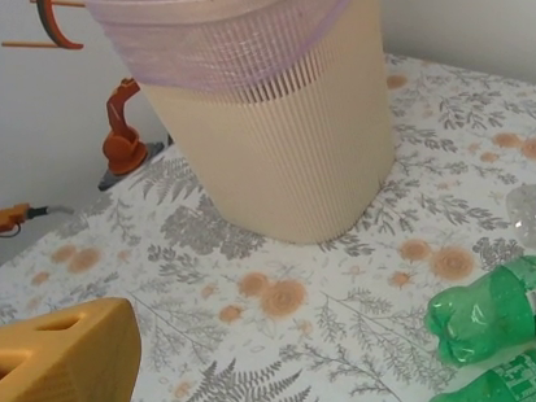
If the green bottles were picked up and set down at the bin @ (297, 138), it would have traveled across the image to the left.
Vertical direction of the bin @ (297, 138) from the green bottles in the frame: up
